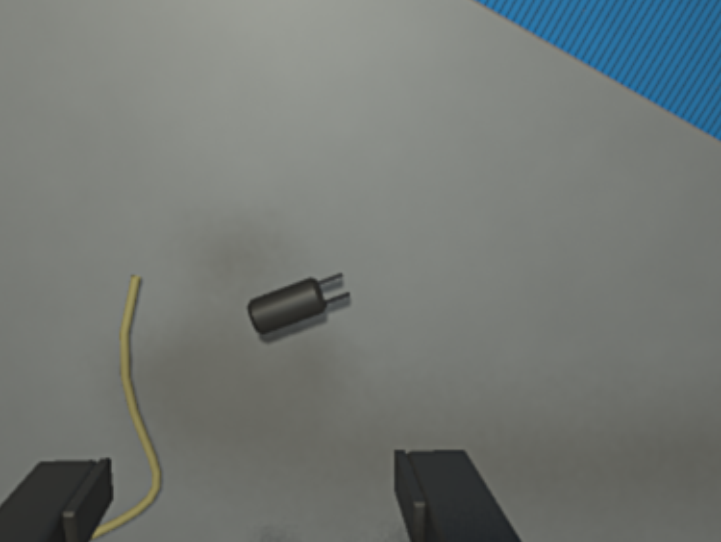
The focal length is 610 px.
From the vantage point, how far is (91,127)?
13.78 inches

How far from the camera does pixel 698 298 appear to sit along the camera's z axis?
15.81 inches

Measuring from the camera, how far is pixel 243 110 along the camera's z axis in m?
0.356

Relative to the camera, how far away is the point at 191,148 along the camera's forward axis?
357mm

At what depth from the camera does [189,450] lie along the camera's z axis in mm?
394

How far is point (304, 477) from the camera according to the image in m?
0.404
